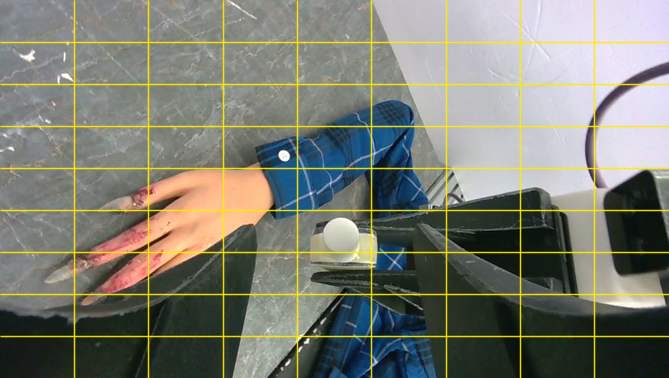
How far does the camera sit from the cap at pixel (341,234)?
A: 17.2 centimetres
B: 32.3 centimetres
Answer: A
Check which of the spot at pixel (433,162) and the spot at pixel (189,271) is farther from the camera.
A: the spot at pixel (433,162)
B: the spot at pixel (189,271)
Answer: A
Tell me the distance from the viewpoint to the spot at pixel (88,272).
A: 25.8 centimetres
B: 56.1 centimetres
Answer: A
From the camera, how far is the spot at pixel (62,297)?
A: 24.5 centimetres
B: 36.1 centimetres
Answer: A
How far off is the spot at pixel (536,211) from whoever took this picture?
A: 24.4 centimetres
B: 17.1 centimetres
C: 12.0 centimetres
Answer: B
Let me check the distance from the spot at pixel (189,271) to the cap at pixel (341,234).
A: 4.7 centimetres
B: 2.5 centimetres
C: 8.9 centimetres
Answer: C
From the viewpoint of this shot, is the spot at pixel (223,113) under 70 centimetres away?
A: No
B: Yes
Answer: B
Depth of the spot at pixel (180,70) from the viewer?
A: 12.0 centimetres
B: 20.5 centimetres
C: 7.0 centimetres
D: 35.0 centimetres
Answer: D
